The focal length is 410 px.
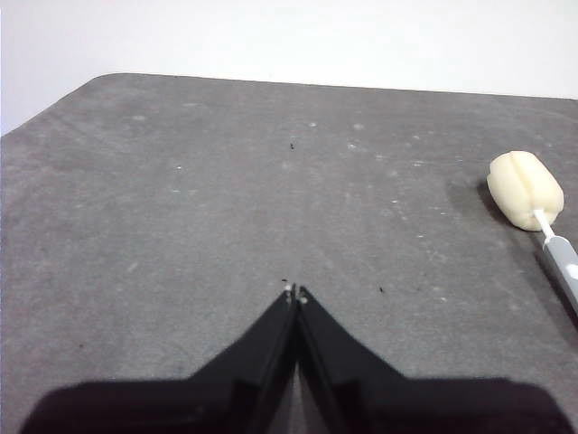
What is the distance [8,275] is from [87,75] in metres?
0.547

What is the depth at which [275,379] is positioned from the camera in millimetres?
91

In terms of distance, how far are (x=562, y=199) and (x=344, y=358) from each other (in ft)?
1.208

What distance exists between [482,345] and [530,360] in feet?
0.094

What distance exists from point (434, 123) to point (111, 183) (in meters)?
0.449

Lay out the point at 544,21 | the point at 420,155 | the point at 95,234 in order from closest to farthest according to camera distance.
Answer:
1. the point at 95,234
2. the point at 420,155
3. the point at 544,21

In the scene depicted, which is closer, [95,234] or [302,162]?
[95,234]

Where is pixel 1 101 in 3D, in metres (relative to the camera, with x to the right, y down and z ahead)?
(-0.536, -0.211, 0.747)

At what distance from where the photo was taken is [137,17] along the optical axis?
683 mm

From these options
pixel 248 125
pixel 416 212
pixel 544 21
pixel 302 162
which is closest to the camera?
pixel 416 212

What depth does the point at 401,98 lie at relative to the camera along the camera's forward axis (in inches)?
27.51

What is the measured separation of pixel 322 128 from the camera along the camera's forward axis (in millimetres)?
568

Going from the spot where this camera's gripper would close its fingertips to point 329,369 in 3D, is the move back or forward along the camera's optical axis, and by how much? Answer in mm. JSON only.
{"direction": "back", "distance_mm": 51}

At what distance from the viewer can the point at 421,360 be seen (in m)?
0.256

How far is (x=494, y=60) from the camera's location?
0.704 metres

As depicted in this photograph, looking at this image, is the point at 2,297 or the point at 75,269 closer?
the point at 2,297

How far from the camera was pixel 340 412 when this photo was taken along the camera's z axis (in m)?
0.069

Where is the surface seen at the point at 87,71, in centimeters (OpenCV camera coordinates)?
(-36.9, -25.8, 72.9)

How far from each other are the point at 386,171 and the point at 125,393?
1.443ft

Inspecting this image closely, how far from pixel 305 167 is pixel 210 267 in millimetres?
194

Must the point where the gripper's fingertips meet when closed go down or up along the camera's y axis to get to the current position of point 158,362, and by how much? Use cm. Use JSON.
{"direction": "down", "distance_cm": 5.9}

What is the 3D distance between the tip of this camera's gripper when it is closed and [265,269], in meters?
0.188

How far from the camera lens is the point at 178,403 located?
5.4 centimetres

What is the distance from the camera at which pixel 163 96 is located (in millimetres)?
643

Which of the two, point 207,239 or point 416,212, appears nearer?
point 207,239

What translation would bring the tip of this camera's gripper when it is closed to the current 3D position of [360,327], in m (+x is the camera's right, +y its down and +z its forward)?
(0.044, 0.047, 0.142)

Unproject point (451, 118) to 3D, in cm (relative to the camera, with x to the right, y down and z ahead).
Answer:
(23.6, -15.0, 62.7)
